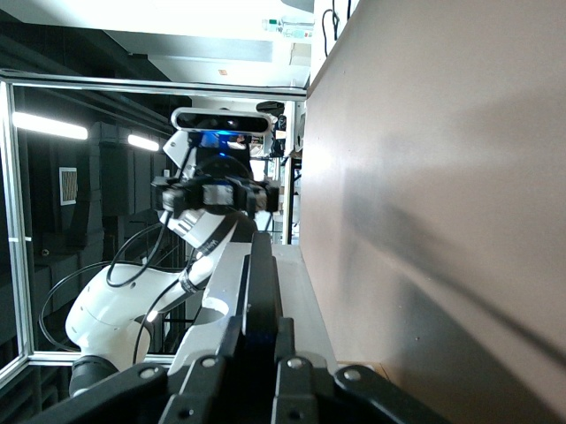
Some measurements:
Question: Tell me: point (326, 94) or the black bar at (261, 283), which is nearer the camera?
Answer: the black bar at (261, 283)

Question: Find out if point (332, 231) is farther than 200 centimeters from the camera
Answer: no

